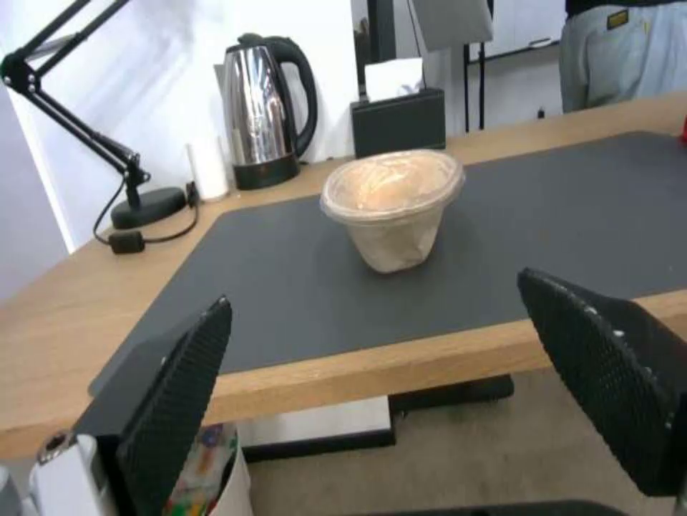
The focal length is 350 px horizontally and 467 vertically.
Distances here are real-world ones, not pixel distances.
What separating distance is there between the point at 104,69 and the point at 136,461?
3.242 feet

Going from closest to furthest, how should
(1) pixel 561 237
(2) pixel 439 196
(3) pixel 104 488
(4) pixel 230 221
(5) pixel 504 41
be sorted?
1. (3) pixel 104 488
2. (2) pixel 439 196
3. (1) pixel 561 237
4. (4) pixel 230 221
5. (5) pixel 504 41

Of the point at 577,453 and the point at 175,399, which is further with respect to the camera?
the point at 577,453

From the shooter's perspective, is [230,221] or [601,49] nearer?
[230,221]

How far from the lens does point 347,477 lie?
3.833ft

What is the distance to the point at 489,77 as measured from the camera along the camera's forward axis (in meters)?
2.683

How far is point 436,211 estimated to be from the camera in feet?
0.993

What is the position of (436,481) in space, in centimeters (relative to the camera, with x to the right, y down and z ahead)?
(29.8, 52.3, 111.1)

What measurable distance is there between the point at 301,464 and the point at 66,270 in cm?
91.0

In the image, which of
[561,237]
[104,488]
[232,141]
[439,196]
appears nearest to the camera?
[104,488]

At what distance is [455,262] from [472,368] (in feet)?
0.385

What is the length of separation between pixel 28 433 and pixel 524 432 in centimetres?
132.5

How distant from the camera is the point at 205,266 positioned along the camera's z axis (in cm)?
46.4

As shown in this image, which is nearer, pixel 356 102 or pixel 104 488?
pixel 104 488

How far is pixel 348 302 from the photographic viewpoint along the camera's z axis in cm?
33.4

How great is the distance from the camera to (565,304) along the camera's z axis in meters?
0.094

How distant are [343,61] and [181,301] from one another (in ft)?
1.957

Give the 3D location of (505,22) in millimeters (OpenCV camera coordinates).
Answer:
(1133, -1247, 2416)

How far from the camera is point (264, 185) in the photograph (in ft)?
2.453

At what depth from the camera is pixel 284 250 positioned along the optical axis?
45.9 cm

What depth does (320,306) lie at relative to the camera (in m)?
0.338

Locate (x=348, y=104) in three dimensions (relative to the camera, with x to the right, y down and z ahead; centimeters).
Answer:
(1.3, -28.4, 84.1)

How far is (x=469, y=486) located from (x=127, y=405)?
1212 millimetres
